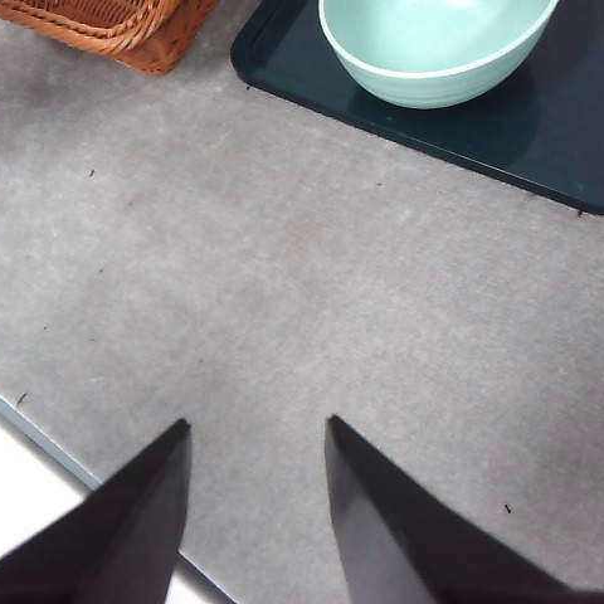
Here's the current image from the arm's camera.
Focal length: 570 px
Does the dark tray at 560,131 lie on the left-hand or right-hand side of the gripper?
right
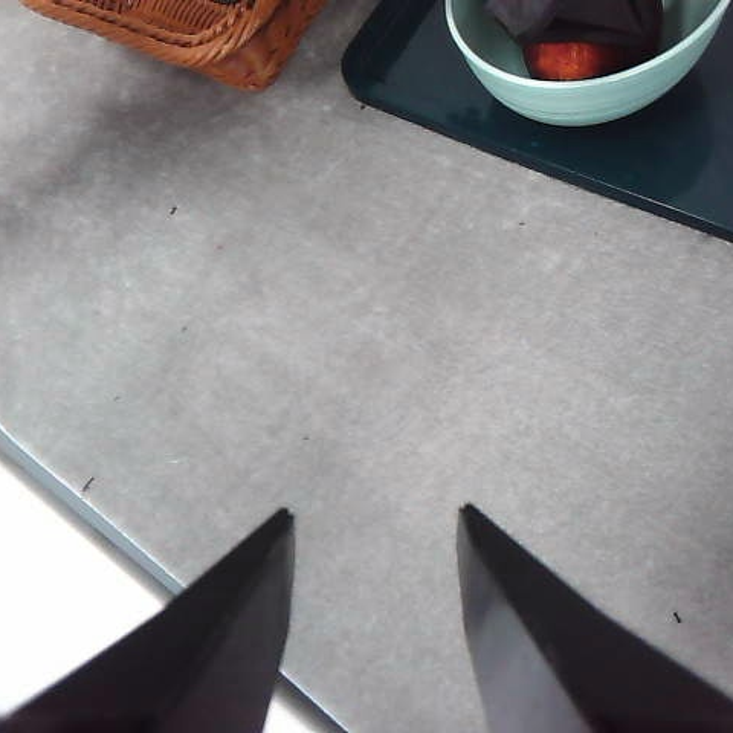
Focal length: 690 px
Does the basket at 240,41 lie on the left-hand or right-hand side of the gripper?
left
